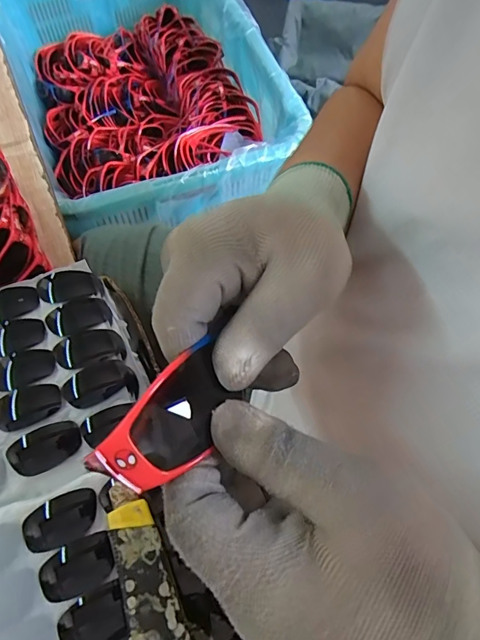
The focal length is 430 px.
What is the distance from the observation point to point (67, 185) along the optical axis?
89.0 cm

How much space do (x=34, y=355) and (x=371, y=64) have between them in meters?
0.383

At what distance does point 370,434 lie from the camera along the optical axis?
9.74 inches

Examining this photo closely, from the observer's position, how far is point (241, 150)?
66.5 cm

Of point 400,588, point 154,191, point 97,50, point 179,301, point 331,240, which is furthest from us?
point 97,50

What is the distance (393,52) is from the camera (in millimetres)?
273

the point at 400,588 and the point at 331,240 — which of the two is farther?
the point at 331,240

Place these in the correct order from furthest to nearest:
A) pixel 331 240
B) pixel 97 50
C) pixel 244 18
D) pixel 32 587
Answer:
pixel 97 50, pixel 244 18, pixel 32 587, pixel 331 240

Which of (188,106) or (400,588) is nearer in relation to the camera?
(400,588)

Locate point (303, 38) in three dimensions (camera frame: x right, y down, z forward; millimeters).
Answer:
(242, -1073, 1572)

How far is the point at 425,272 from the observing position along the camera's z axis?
0.240m

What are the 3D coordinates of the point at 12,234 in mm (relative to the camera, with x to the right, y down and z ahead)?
(-243, -92, 441)

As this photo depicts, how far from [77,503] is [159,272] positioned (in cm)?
23.9

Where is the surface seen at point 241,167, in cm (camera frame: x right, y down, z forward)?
(0.1, -24.3, 66.4)

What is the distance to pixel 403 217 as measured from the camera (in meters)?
0.249

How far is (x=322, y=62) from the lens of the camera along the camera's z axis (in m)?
1.636

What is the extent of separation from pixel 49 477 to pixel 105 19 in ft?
3.724

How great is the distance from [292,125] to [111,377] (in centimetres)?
53.6

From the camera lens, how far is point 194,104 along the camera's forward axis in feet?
2.855

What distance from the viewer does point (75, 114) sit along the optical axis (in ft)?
3.032

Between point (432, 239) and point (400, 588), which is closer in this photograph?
point (400, 588)

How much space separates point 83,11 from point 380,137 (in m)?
1.059

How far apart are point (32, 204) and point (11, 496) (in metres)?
0.371
